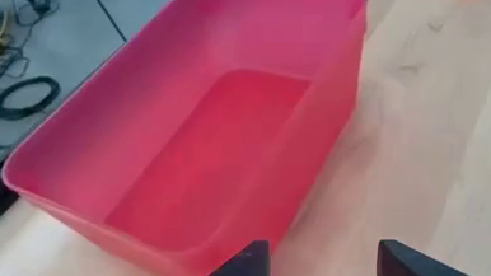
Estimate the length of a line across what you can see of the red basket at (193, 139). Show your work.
Actual size ≈ 13.6 cm
Opposite edges: (120, 49), (317, 174)
Apparent size = √((317 − 120)² + (174 − 49)²) = 233 px
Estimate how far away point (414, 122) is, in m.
0.255
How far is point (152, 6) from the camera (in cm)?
215.9
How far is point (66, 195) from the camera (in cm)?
22.6
